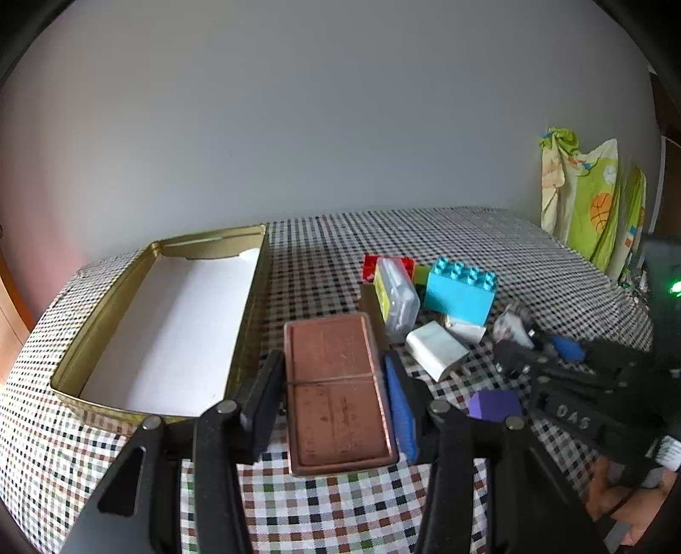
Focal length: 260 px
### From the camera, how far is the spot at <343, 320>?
4.8 inches.

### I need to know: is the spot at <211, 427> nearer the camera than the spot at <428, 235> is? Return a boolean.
True

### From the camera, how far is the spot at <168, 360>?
8.2 inches.

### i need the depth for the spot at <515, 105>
16.6 inches.

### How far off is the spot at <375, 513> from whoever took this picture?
4.7 inches.

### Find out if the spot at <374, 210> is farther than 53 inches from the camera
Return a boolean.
False

